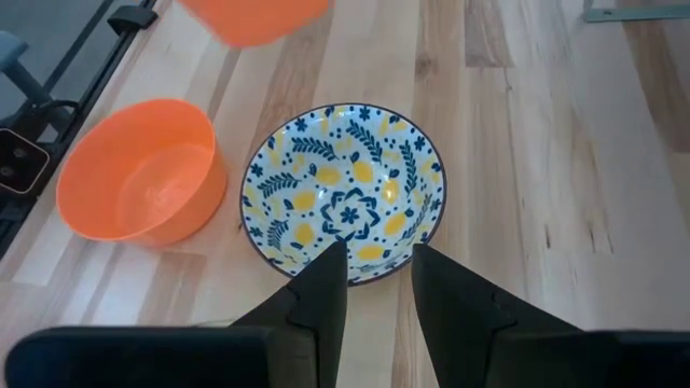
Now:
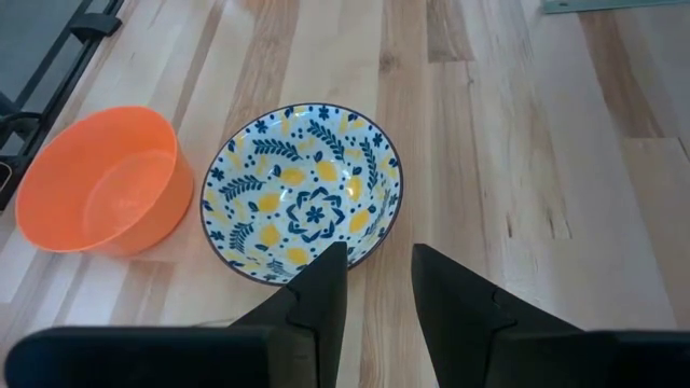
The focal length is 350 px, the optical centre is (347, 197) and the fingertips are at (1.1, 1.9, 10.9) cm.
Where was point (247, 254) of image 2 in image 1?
[284, 252]
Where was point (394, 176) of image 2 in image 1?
[436, 180]
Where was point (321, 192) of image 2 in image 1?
[356, 193]
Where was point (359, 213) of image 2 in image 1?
[395, 216]
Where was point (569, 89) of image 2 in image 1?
[612, 100]
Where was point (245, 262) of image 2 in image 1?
[283, 260]
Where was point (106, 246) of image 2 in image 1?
[141, 236]
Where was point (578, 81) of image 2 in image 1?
[622, 92]
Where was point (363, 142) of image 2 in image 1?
[404, 145]
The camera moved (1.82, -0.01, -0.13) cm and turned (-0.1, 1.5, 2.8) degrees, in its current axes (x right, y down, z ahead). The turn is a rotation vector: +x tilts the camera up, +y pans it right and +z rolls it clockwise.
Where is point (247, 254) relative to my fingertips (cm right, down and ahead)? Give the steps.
Match in image 1: (284, 252)
Lens distortion: small
With the camera's turn undone = (284, 252) rotated by (0.1, -1.5, -2.8) degrees = (277, 255)
Parallax in x = 277 - 247 = 30 px
Pixels from centre = 277 - 347 = -70 px
Depth = (focal length · move right - pixels from centre · move ahead) / parallax = (350 · 1.82 - (-70) · (-0.13)) / 30 = (637 - 9.1) / 30 = 627.9 / 30 = 20.9 cm
Right of the camera = (x - centre x) · depth / focal length = (247 - 347) · 20.9 / 350 = -6.0 cm
Down from the camera = (y - centre y) · depth / focal length = (254 - 197) · 20.9 / 350 = 3.4 cm
From the fingertips = (right, down, depth) - fingertips = (-6.0, 3.4, 20.9) - (1.1, 1.9, 10.9) = (-7.1, 1.5, 10.0) cm
If I closed now, would that point be between the fingertips? no
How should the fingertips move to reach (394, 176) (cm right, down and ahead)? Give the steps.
Match in image 1: (436, 180)
Lens distortion: small
With the camera's turn undone = (436, 180) rotated by (0.1, -1.5, -2.8) degrees = (425, 175)
Parallax in x = 425 - 394 = 31 px
Pixels from centre = 425 - 347 = 78 px
Depth = (focal length · move right - pixels from centre · move ahead) / parallax = (350 · 1.82 - 78 · (-0.13)) / 31 = (637 - (-10.14)) / 31 = 647.14 / 31 = 20.9 cm
Right of the camera = (x - centre x) · depth / focal length = (394 - 347) · 20.9 / 350 = 2.8 cm
Down from the camera = (y - centre y) · depth / focal length = (176 - 197) · 20.9 / 350 = -1.3 cm
From the fingertips = (right, down, depth) - fingertips = (2.8, -1.3, 20.9) - (1.1, 1.9, 10.9) = (1.7, -3.2, 10.0) cm
If I closed now, would that point be between the fingertips? no
